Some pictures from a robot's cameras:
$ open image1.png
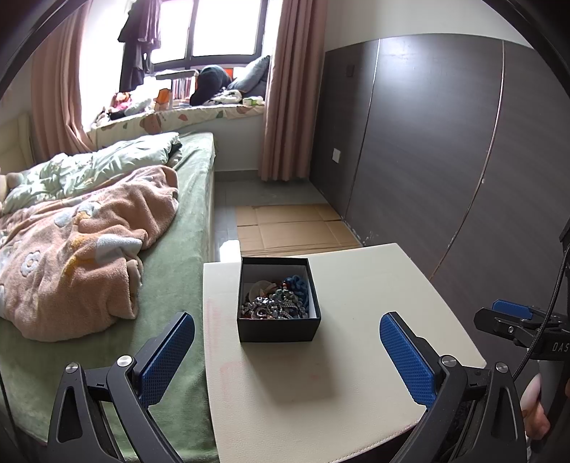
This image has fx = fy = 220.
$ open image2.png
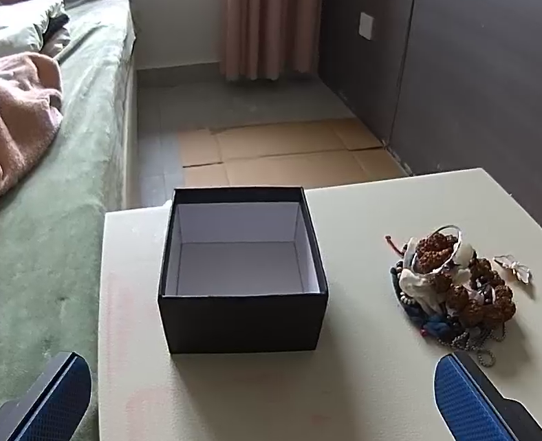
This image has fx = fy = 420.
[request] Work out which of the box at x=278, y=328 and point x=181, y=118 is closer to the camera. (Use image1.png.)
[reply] The box at x=278, y=328
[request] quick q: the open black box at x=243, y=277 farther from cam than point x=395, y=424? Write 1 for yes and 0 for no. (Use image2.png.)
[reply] 1
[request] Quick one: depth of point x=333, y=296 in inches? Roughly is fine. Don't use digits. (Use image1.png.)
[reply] Fourteen inches
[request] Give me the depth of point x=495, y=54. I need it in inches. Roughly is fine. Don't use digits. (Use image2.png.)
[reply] Thirty-two inches
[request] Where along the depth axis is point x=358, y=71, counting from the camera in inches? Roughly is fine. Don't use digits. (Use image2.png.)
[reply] Fifty-nine inches
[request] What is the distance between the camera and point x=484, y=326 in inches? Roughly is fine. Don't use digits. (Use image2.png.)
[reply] Eleven inches
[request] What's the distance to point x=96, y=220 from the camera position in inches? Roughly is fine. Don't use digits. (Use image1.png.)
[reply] Thirteen inches
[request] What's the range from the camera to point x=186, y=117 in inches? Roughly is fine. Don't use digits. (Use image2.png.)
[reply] Sixty inches
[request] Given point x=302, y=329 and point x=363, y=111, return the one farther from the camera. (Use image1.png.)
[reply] Point x=363, y=111
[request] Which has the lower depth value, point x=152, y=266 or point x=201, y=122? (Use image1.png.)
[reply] Point x=152, y=266
